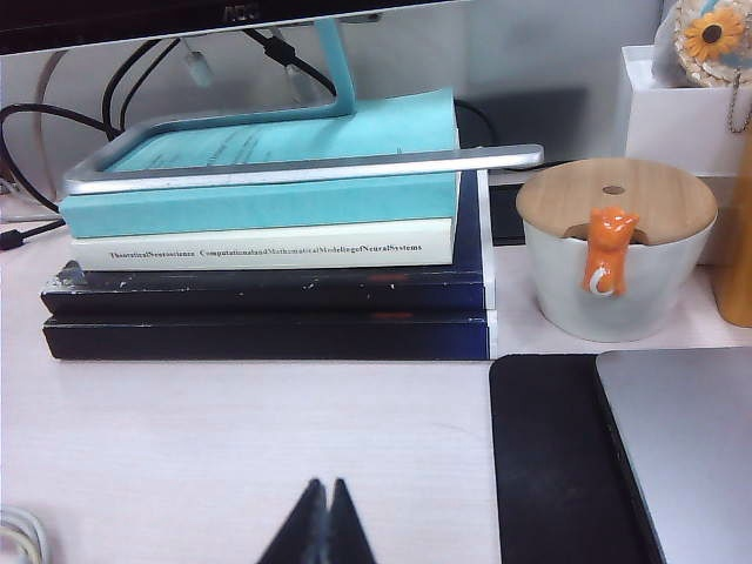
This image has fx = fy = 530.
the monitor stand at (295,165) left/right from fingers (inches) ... 2 to the left
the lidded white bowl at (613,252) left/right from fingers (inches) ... 5 to the right
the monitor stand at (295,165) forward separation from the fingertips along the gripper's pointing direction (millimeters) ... 265
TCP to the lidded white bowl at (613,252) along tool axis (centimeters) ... 17
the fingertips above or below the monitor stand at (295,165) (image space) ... below
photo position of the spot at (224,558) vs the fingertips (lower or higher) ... lower
